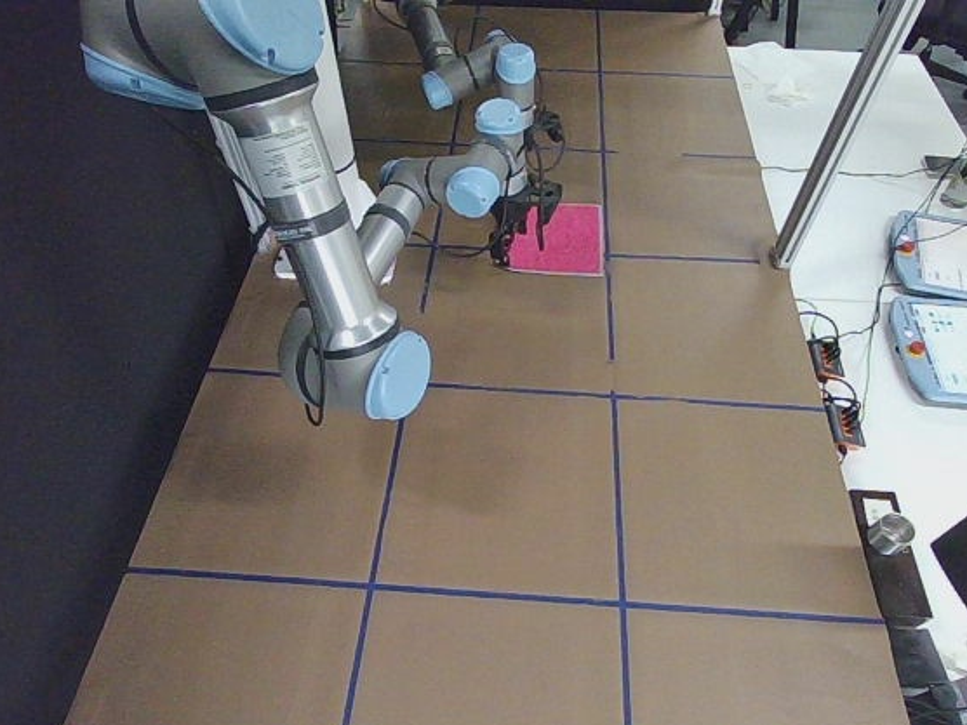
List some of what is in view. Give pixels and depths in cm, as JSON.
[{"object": "steel metal cup", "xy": [891, 532], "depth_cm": 109.3}, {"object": "aluminium profile post", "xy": [872, 79], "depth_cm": 107.9}]
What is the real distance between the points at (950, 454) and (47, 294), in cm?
161.0
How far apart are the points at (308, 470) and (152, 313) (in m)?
0.43
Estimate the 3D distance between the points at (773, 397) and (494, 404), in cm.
53.7
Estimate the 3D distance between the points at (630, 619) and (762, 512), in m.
0.31
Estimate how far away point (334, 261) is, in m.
0.74
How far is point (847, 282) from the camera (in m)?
1.57
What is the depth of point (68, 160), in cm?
92.4
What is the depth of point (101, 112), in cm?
98.4
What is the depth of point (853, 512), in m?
1.11
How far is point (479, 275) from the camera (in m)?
1.43
